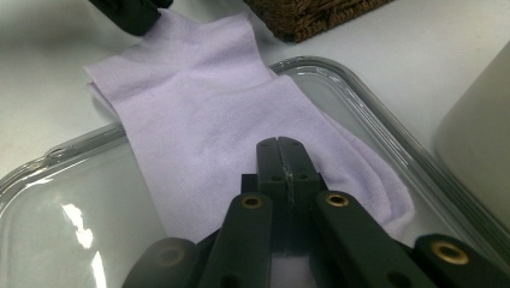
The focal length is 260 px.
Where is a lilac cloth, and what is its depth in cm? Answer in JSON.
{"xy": [201, 102], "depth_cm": 13.2}
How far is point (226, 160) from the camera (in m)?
0.111
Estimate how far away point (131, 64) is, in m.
0.147
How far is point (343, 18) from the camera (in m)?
0.167
